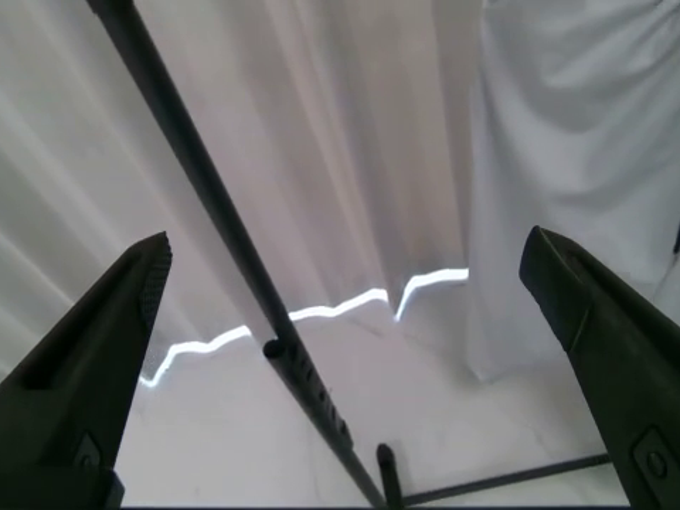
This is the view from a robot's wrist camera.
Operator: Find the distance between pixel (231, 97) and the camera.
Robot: Maybe 96.7 centimetres.
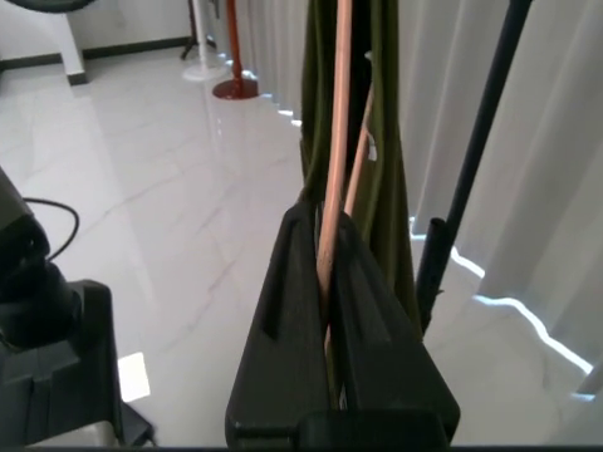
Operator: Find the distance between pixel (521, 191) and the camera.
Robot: Maybe 124.0 centimetres.
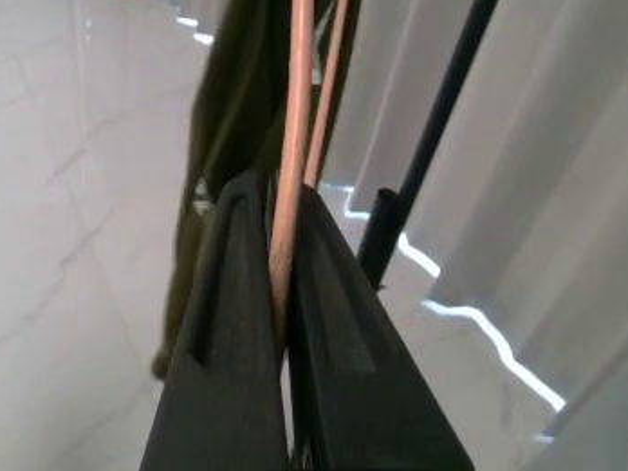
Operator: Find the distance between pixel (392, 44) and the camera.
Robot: Maybe 160.1 centimetres.
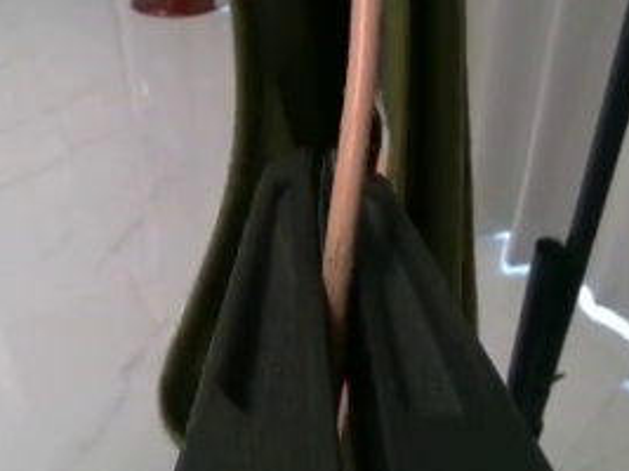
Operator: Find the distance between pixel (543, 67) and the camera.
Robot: Maybe 157.2 centimetres.
